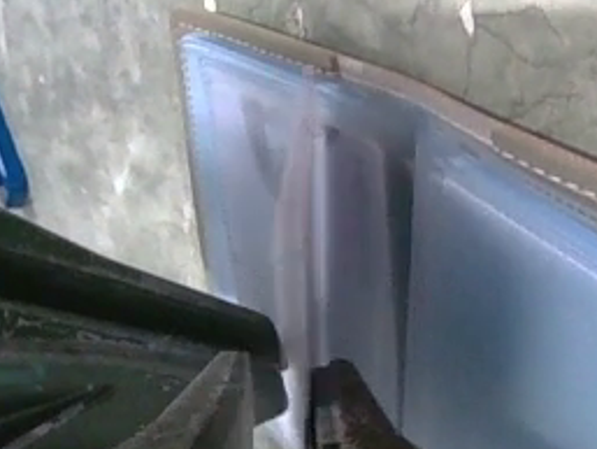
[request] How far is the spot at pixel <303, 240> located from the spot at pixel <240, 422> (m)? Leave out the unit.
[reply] 0.053
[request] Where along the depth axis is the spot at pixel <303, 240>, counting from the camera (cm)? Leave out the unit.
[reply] 17.5
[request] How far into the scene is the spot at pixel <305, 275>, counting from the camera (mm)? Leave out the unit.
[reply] 179
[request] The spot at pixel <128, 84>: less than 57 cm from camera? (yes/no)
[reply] yes
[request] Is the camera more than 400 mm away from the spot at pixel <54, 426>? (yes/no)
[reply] no
